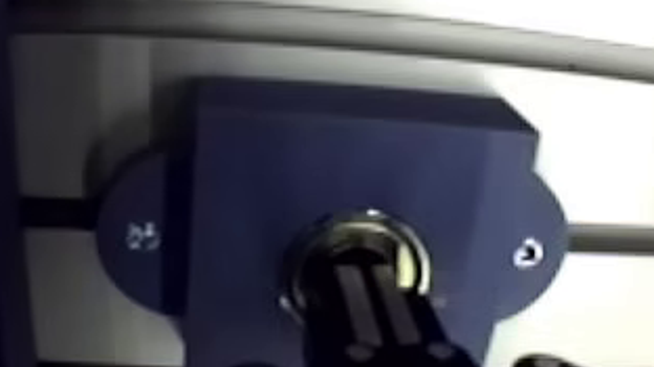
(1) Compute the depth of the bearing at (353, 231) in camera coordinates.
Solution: 17.2 cm
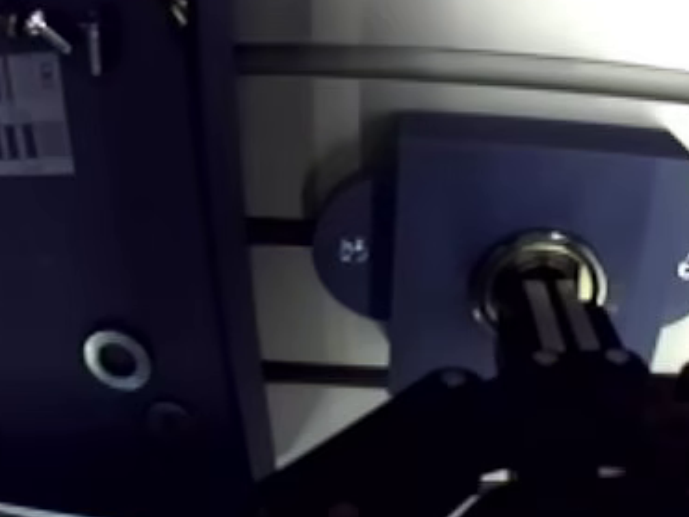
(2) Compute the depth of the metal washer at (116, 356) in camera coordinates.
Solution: 22.2 cm
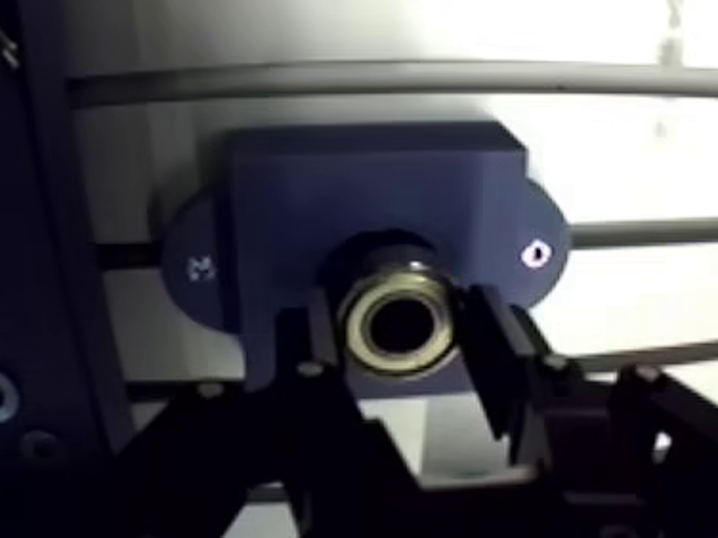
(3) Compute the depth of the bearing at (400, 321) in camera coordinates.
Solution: 18.1 cm
